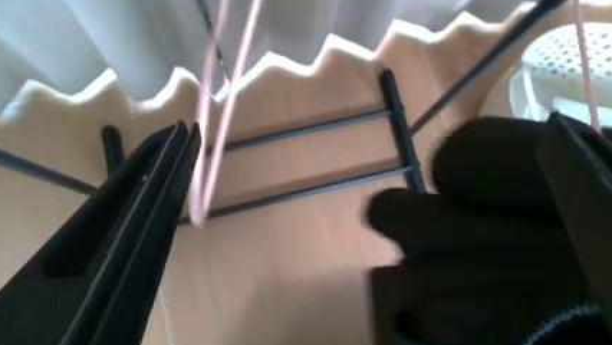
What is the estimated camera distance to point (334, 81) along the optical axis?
1317 mm

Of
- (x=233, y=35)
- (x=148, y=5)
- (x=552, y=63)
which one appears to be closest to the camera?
(x=148, y=5)

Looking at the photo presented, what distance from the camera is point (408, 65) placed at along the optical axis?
134.0cm

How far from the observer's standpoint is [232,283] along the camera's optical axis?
119.7 centimetres

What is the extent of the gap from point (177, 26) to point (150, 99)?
0.350 m

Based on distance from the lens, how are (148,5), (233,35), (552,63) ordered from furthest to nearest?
(552,63)
(233,35)
(148,5)

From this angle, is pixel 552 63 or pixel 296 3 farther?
pixel 552 63

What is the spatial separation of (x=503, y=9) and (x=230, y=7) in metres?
0.815

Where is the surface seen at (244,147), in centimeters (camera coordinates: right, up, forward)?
(-16.2, 6.9, 126.3)

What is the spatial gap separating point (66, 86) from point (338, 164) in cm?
70.6

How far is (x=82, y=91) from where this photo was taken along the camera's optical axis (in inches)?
48.03

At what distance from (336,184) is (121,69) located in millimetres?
589

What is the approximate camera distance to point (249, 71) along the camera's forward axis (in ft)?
4.214

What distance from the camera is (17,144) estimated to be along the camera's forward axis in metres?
1.230

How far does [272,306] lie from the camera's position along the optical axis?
3.906ft

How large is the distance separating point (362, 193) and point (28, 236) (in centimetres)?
84.7

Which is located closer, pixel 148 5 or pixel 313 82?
pixel 148 5

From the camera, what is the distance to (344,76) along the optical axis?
1321 mm

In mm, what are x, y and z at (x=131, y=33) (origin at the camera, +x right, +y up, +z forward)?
(-350, 280, 947)

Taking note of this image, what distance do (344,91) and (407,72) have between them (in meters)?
0.197

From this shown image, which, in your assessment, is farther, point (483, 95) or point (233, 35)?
point (483, 95)

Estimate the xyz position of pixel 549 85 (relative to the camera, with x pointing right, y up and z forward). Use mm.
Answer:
(704, 252, 1300)

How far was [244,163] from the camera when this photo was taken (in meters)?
1.256
